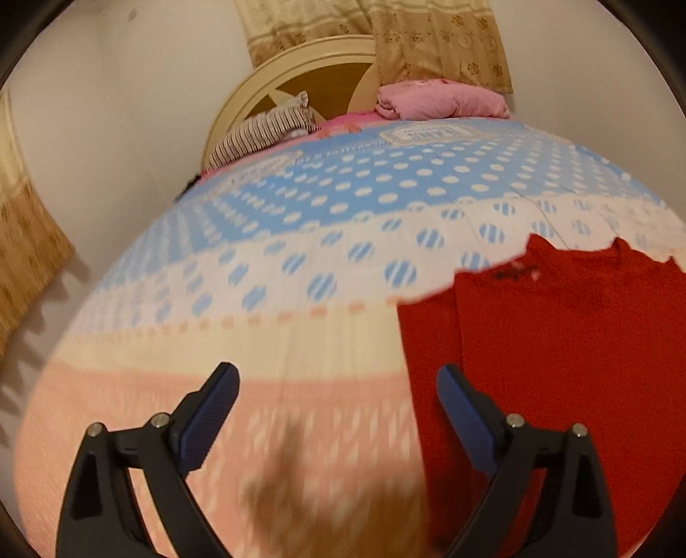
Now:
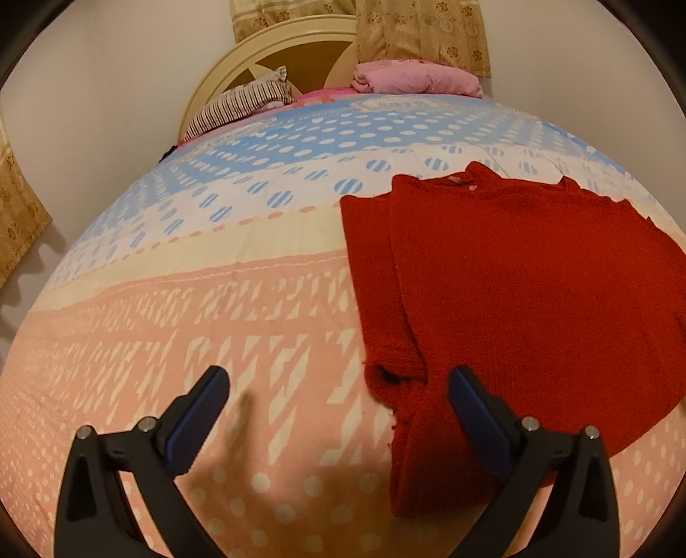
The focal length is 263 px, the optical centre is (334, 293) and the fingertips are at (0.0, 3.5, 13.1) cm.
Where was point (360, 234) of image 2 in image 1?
[421, 347]
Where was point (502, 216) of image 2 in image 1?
[571, 319]
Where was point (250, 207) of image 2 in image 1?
[288, 295]
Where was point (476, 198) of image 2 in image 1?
[544, 295]
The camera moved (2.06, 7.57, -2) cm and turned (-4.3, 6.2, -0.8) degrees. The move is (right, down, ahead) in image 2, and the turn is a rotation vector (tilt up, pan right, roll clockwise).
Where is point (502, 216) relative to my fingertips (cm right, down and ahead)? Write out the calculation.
Match in image 1: (571, 319)
Lens distortion: too large to triangulate
Depth by eye: about 16.7 cm
Right of the camera: about 13.0 cm
Down from the camera: about -5.9 cm
Offset = (right, down, depth) - fingertips = (13.0, -5.9, 16.7) - (0.0, 3.5, 13.1) = (13.0, -9.4, 3.6) cm
Would the fingertips close on that exact spot? no
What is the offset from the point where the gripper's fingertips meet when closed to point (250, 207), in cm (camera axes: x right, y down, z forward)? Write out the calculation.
Match in image 1: (288, 295)
Lens distortion: too large to triangulate
Depth by eye: about 26.6 cm
Right of the camera: about -9.2 cm
Down from the camera: about -9.3 cm
Offset = (right, down, depth) - fingertips = (-9.2, -9.3, 26.6) - (0.0, 3.5, 13.1) = (-9.2, -12.8, 13.5) cm
Would the fingertips close on that exact spot? no
